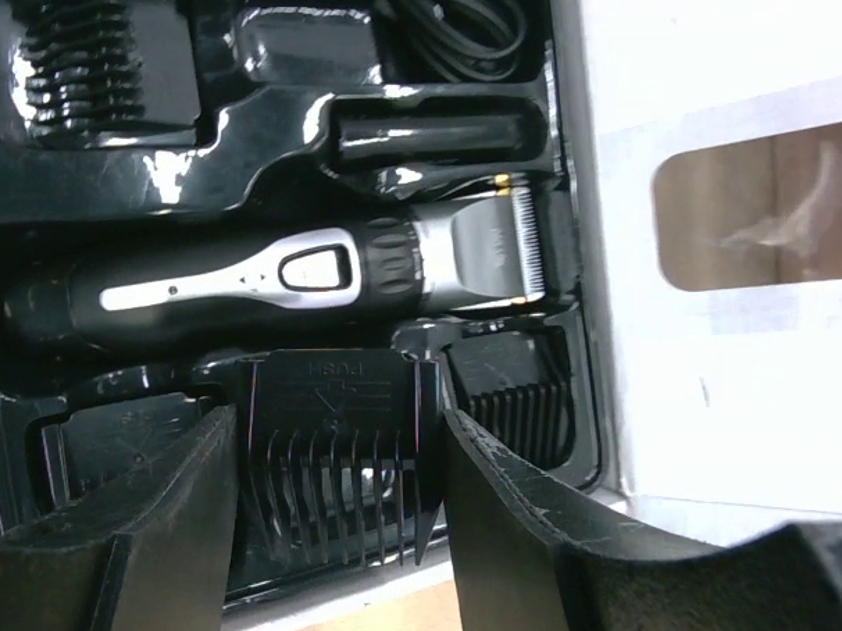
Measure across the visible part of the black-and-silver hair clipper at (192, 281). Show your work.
Real size ≈ 17.6 cm
Opposite edges: (4, 308), (536, 234)
Size in the image = √((536 - 4)² + (308 - 234)²) = 537 px
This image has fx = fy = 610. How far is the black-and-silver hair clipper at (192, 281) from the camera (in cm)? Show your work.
Distance = focal length × real size / size in the image = 610 × 17.6 / 537 = 20.0 cm
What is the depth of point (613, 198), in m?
0.206
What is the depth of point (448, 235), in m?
0.203
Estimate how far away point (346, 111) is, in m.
0.189
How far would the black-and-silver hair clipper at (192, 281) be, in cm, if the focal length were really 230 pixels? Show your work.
Distance = focal length × real size / size in the image = 230 × 17.6 / 537 = 7.5 cm
